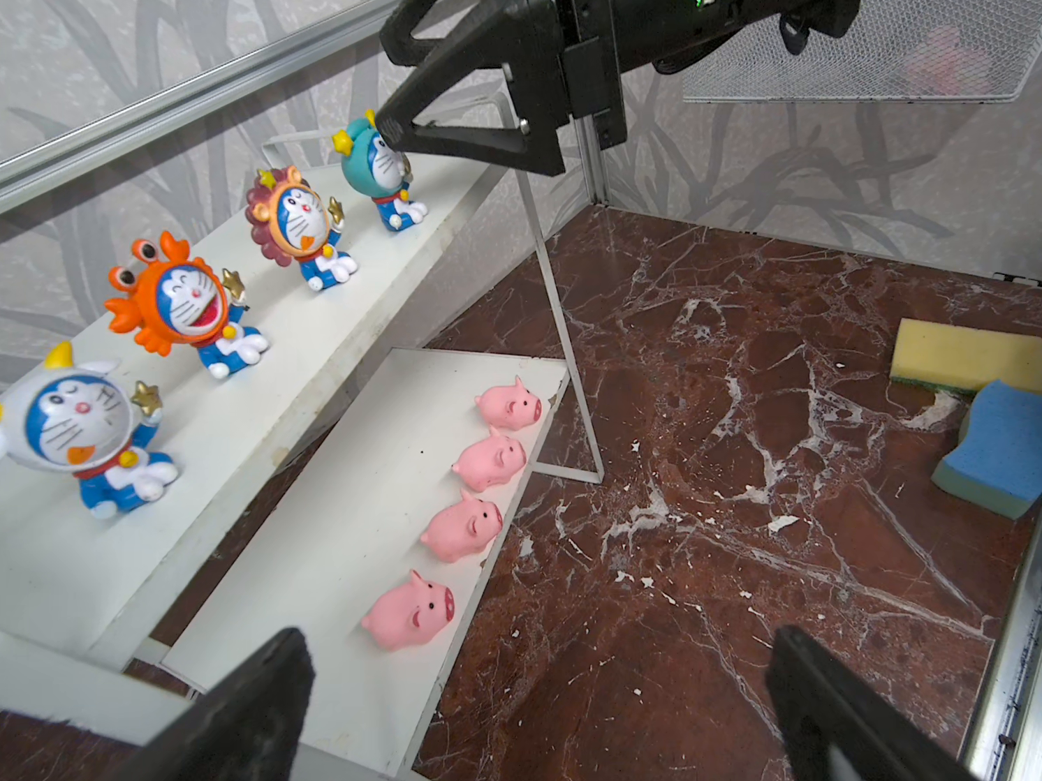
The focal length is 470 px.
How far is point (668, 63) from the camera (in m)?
0.215
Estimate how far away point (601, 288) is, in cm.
73.7
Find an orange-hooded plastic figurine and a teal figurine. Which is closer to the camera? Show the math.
Orange-hooded plastic figurine: at (181, 308), depth ≈ 16.6 cm
Teal figurine: at (377, 171), depth ≈ 21.5 cm
Compare the depths: 16.6 < 21.5
Closer to the camera: orange-hooded plastic figurine
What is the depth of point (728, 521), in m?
0.444
